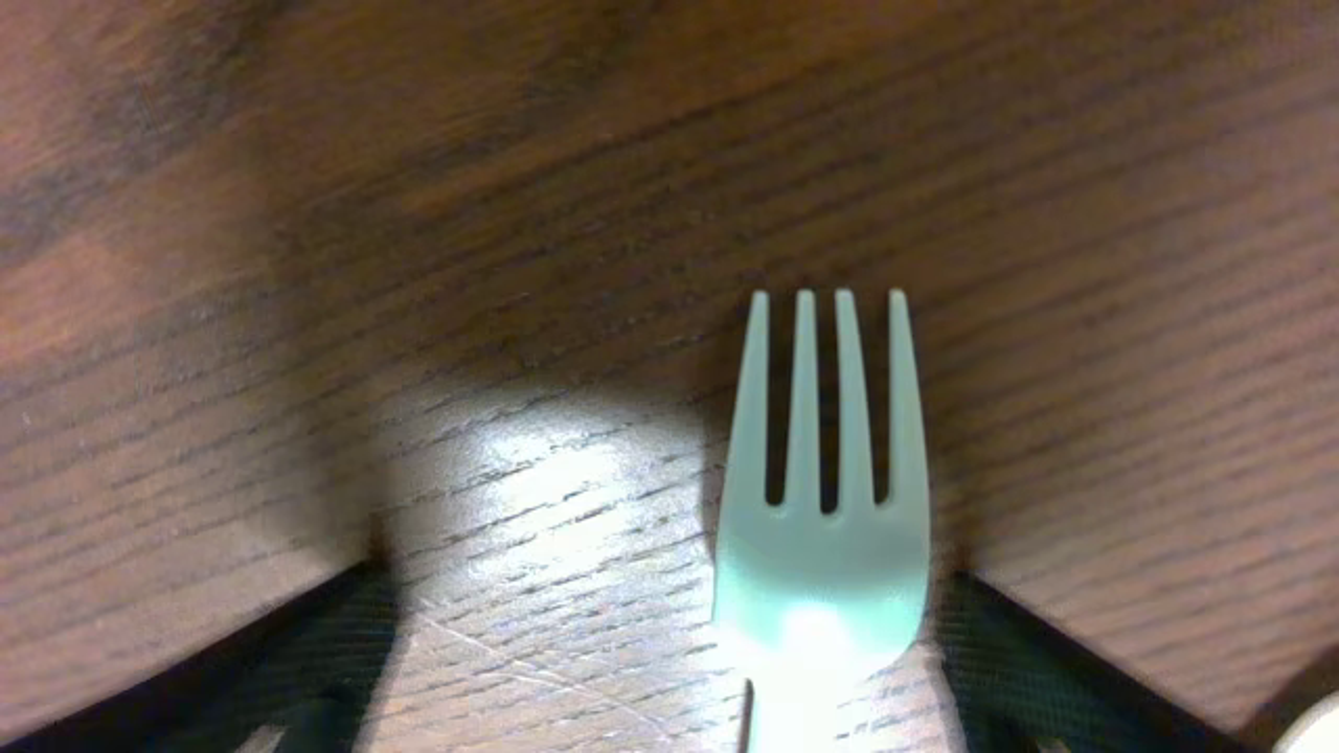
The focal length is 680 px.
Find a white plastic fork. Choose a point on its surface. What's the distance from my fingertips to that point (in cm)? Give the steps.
Where the fingertips would meet: at (661, 623), depth ~ 9.5 cm
White plastic fork: at (821, 574), depth ~ 7.6 cm
Forward = object depth - fingertip depth = 7.6 - 9.5 = -1.9 cm
Right of the fingertips ~ 1.8 cm
Down from the fingertips ~ -1.2 cm
Distance = sqrt(forward**2 + right**2 + down**2) = sqrt((-1.9)**2 + 1.8**2 + (-1.2)**2) = 2.9 cm
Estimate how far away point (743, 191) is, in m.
0.07
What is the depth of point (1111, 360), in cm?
8.0
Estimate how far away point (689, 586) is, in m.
0.10
